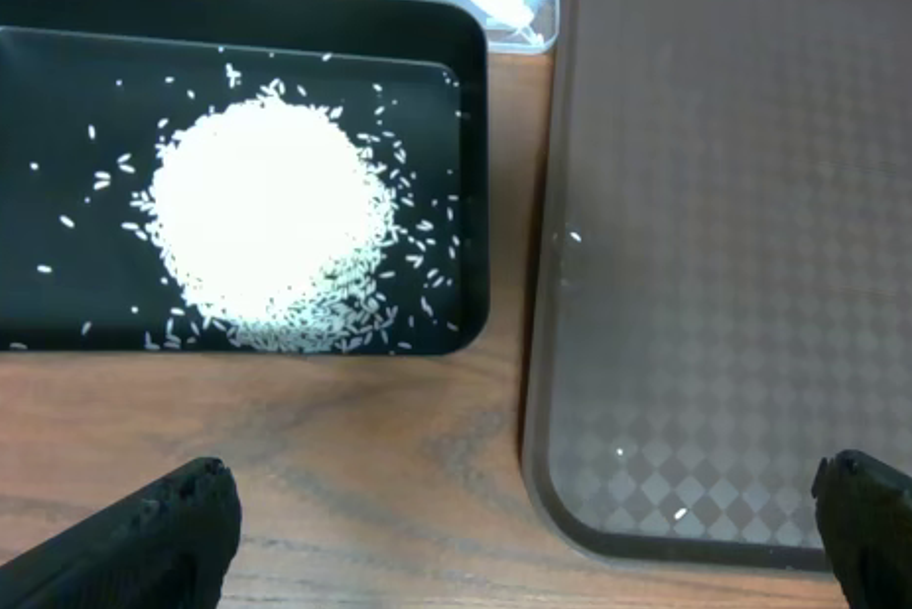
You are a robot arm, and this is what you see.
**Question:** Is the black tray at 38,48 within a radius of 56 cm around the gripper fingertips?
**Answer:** yes

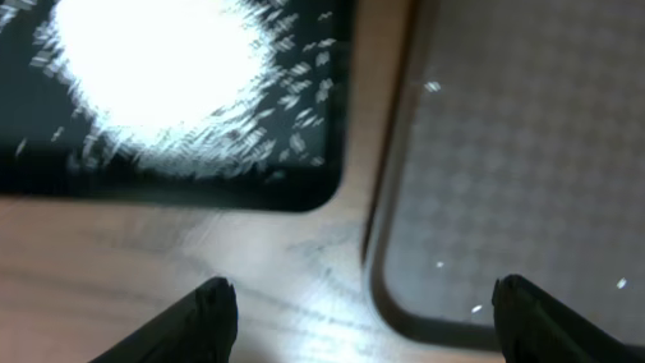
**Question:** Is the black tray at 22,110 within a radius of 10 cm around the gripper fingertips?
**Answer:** no

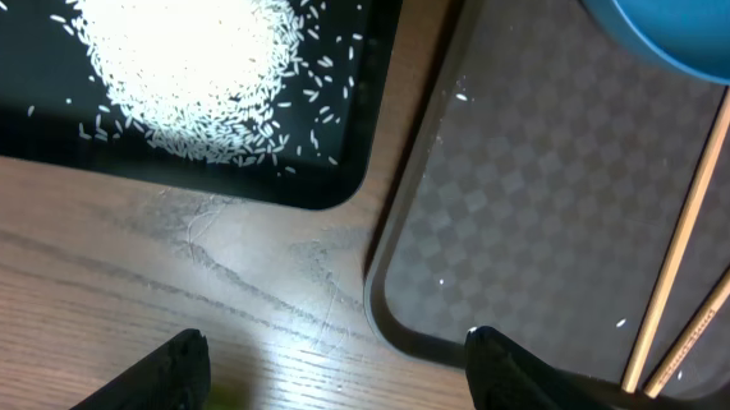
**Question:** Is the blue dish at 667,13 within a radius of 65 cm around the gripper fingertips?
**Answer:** yes

